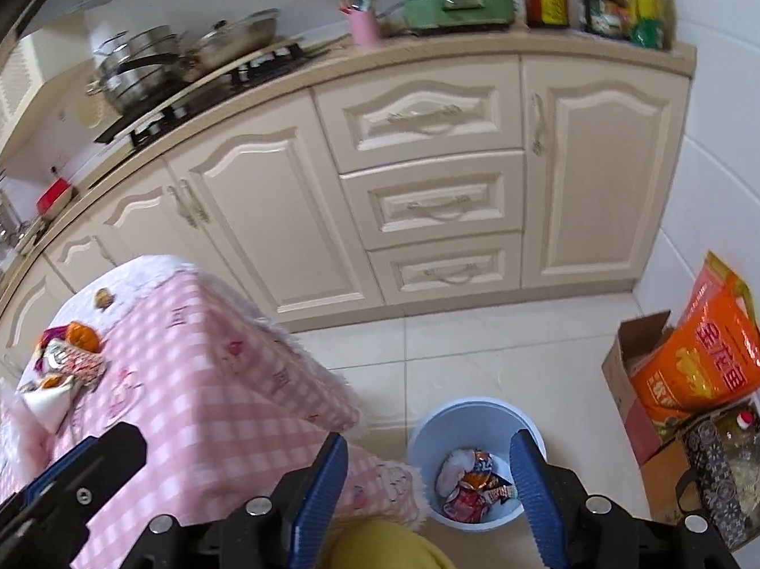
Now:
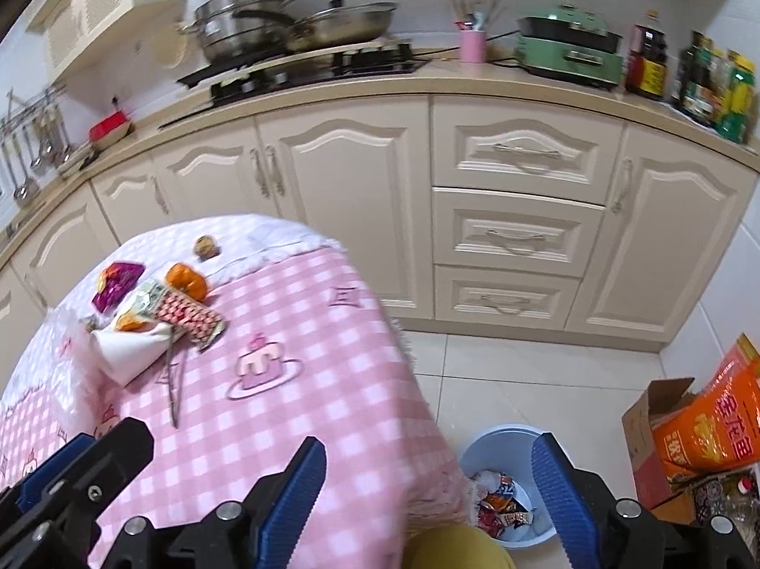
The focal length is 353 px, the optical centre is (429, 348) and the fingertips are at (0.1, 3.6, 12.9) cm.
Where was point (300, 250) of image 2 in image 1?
[159, 282]
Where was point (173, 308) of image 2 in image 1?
[68, 361]
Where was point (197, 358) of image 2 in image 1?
[91, 398]
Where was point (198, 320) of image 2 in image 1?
[85, 366]
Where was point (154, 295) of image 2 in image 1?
[55, 354]
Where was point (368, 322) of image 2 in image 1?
[187, 336]
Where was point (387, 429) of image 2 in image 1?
[185, 436]
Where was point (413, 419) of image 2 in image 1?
[227, 422]
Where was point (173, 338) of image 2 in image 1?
[76, 385]
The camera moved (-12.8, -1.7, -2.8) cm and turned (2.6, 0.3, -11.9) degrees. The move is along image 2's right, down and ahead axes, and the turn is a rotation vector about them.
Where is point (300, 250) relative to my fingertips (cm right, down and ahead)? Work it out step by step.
Same point in image 1: (159, 282)
Lens distortion: too large to triangulate
Depth ≈ 29.5 cm
Right of the camera ≈ -11.7 cm
Down from the camera ≈ -8.9 cm
Offset = (right, down, depth) - fingertips = (-11.7, -8.9, 29.5) - (0.1, 3.6, 12.9) = (-11.8, -12.5, 16.6) cm
Between the fingers? no
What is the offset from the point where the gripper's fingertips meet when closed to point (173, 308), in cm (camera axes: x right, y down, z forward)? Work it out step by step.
Same point in image 1: (68, 361)
Lens distortion: too large to triangulate
Depth ≈ 21.5 cm
Right of the camera ≈ -19.5 cm
Down from the camera ≈ -3.1 cm
Offset = (right, down, depth) - fingertips = (-19.5, -3.1, 21.5) - (0.1, 3.6, 12.9) = (-19.6, -6.7, 8.6) cm
Between the fingers? no
